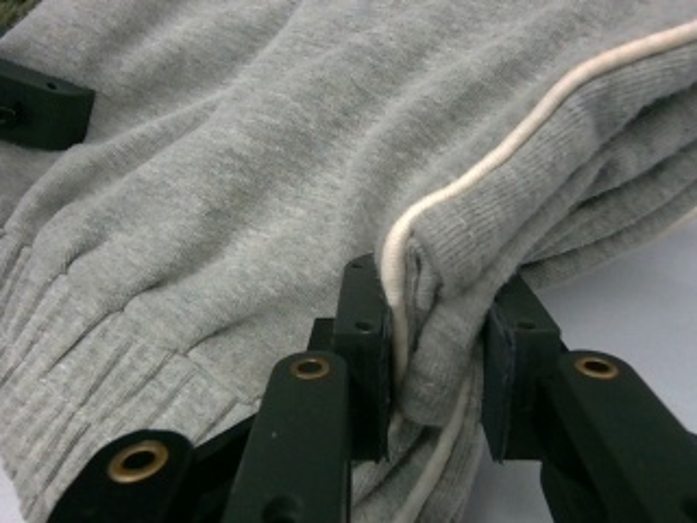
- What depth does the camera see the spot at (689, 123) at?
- Approximately 7.8 centimetres
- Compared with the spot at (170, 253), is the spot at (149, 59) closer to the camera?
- No
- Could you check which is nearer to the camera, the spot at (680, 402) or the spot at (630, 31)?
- The spot at (630, 31)
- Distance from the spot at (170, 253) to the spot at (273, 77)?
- Approximately 5.1 centimetres
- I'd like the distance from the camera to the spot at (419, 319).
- Approximately 8.0 centimetres
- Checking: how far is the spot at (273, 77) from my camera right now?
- Approximately 12.1 centimetres
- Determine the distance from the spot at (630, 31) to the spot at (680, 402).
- Approximately 9.0 centimetres
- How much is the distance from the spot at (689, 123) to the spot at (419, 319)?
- Approximately 5.9 centimetres
